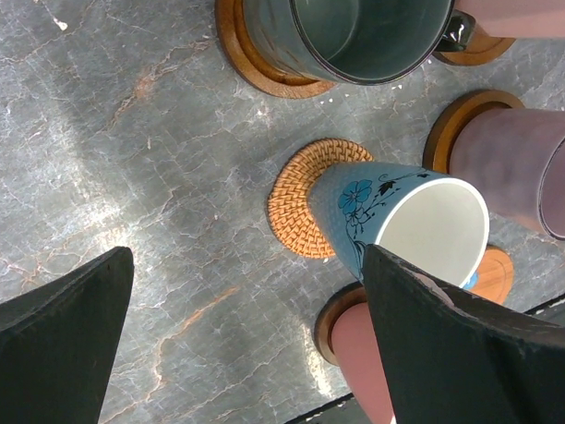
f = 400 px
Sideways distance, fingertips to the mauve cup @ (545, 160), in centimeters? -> Approximately 19.3cm right.
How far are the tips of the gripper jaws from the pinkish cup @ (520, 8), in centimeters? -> 22.8cm from the fingertips.
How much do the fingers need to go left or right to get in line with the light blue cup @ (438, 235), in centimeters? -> About 12.0cm right, I think.
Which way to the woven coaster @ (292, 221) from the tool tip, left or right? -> Confirmed: right.
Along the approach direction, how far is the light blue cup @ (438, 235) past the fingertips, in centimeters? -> That'd be 6.2cm.
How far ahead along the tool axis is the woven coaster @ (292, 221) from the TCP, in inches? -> 4.3in.
